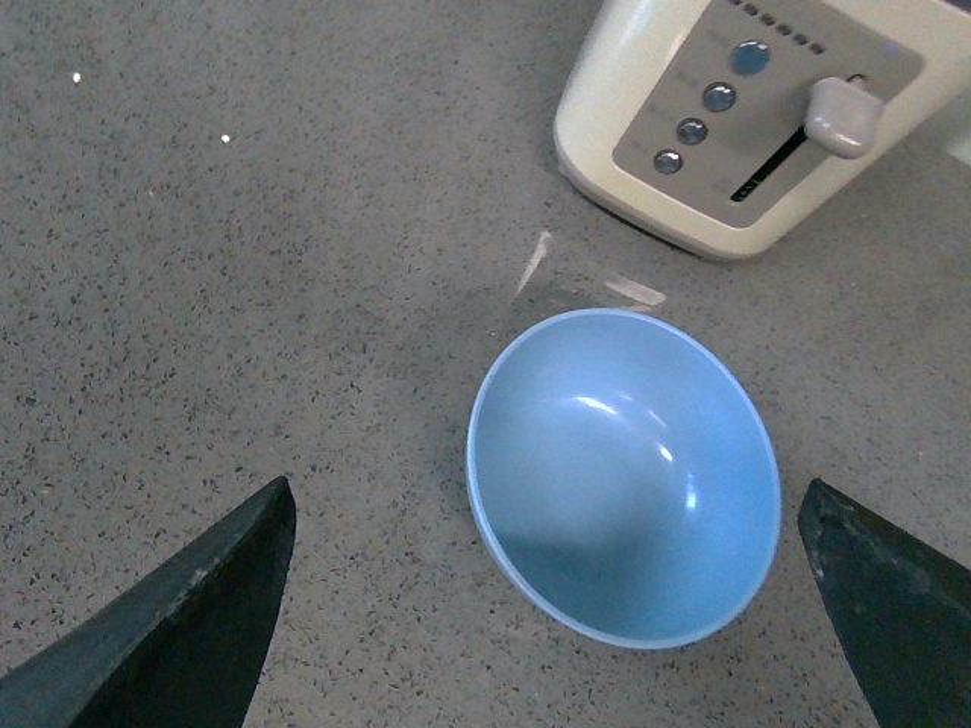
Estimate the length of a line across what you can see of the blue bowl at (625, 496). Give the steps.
Actual size ≈ 13.5 cm
Opposite edges: (624, 311), (624, 645)
Size in pixels = 645 - 311 = 334 px
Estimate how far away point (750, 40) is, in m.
0.244
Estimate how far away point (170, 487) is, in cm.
24.0
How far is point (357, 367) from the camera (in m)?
0.284
